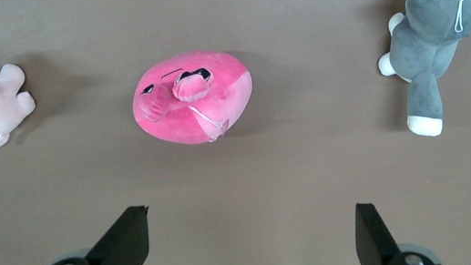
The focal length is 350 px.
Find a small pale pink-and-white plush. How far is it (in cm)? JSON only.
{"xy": [0, 102], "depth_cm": 57.9}
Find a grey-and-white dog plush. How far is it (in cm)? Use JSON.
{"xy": [437, 40], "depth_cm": 52.0}
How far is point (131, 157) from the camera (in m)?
0.661
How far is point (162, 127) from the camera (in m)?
0.518
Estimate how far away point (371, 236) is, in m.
0.124
